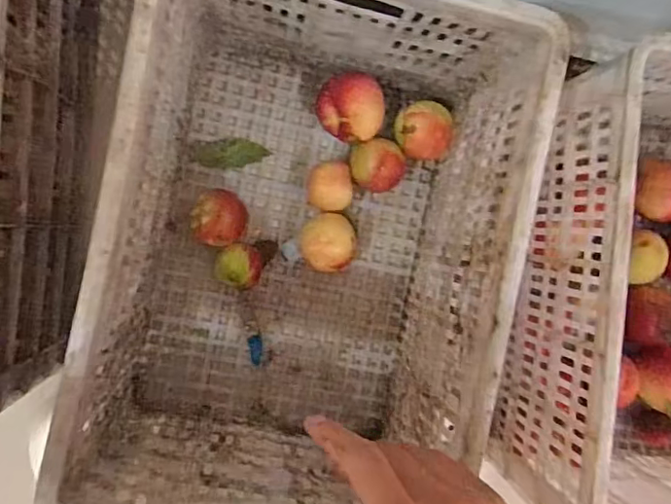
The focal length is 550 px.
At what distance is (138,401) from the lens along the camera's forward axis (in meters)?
0.648

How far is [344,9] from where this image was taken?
1.593 feet

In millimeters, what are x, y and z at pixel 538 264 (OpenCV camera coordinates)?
(227, 14, 613)

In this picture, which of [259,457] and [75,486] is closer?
[75,486]

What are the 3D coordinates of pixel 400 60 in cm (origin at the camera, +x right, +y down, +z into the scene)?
(7.0, -20.7, 59.3)

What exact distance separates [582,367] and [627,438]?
33.1 centimetres

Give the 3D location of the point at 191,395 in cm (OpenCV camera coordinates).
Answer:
(-17.6, 17.4, 66.5)

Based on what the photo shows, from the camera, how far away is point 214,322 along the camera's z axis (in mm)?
672

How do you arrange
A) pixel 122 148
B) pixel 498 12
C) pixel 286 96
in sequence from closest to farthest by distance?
pixel 122 148, pixel 498 12, pixel 286 96

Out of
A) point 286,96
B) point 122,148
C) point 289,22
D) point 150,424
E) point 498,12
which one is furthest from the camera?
point 286,96

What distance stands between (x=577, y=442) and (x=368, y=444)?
330mm

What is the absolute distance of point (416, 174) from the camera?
696mm

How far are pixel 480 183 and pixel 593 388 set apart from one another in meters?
0.212

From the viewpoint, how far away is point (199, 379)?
669 mm

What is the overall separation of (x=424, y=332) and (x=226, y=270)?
23.3 centimetres

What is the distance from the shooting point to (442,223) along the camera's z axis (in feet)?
1.972

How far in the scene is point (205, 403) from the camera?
668 mm

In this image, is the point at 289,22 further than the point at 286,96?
No

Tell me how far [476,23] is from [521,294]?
322 millimetres

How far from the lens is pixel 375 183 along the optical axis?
0.643 m

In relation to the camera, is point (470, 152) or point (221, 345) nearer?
point (470, 152)

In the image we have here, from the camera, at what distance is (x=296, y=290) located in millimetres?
689

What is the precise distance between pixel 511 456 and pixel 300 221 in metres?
0.373
